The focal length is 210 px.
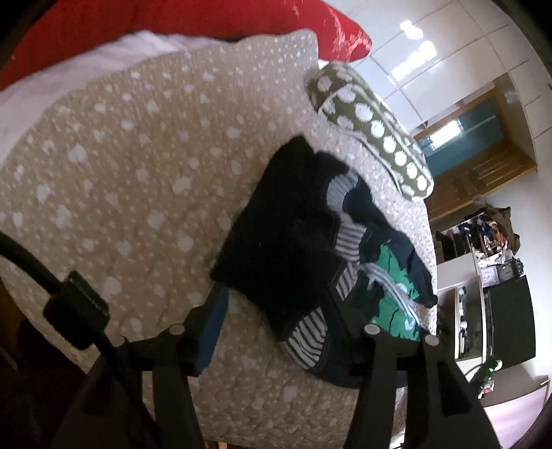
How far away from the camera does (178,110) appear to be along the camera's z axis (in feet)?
0.57

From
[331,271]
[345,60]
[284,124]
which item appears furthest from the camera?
[345,60]

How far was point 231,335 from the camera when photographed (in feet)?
0.45

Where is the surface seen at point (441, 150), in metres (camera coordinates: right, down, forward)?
(2.536, -1.236, 2.304)

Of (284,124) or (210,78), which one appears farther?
(284,124)

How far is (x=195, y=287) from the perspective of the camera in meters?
0.14

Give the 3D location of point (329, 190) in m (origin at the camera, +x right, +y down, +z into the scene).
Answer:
(0.064, -0.049, 0.242)

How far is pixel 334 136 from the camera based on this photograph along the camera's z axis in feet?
1.20

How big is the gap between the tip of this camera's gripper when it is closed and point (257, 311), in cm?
3.9

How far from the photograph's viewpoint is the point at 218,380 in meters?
0.12

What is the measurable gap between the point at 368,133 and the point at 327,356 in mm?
408

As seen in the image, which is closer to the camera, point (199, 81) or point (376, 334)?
point (376, 334)

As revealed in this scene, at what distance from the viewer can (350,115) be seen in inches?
13.57

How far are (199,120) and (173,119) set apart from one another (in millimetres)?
30

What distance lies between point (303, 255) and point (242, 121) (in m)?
0.17

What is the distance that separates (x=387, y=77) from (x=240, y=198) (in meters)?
2.14

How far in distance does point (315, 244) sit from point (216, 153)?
0.12 meters

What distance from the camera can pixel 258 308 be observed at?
0.16 metres

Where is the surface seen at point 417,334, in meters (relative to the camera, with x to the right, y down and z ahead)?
(0.260, 0.186, 0.286)

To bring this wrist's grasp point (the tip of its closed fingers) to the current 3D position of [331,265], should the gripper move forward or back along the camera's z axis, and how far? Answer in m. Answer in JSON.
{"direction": "forward", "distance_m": 0.032}

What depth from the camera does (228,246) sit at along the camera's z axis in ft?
0.49

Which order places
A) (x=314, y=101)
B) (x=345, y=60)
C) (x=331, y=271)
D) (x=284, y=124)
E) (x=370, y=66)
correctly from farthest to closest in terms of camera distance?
(x=370, y=66)
(x=345, y=60)
(x=314, y=101)
(x=284, y=124)
(x=331, y=271)

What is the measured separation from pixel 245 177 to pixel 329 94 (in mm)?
284

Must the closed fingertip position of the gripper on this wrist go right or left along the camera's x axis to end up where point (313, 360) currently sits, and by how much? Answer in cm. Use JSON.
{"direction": "right", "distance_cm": 3.0}

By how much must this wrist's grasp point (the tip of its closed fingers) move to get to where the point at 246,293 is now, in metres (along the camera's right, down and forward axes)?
(-0.020, 0.010, 0.020)

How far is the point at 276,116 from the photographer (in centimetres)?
27.3
